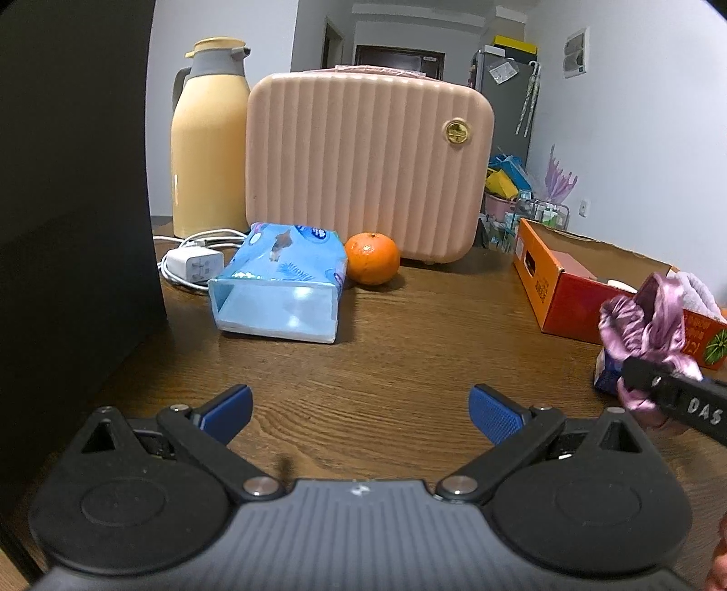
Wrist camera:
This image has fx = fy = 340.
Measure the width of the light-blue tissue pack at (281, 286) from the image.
0.096 m
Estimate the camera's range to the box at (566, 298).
0.292 m
